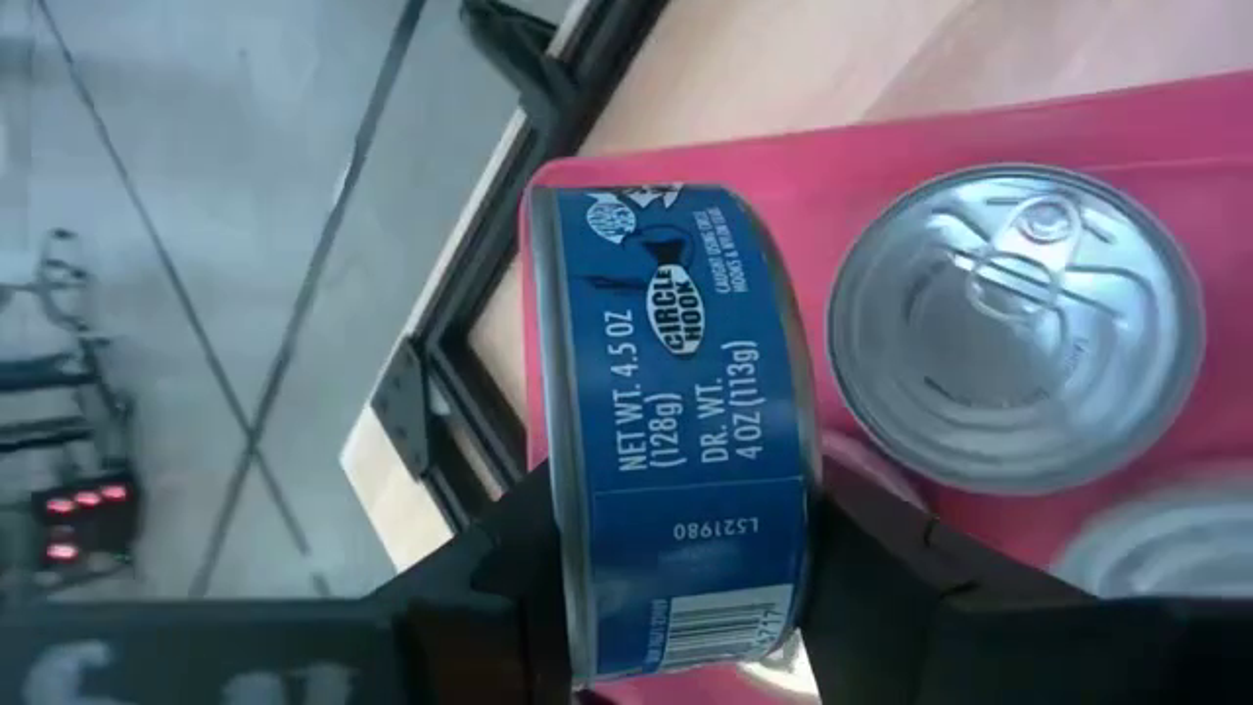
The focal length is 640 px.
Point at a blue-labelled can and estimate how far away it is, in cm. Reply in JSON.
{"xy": [674, 441], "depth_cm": 7.9}
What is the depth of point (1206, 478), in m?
0.155
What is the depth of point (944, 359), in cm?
18.2
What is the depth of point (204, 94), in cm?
255.6
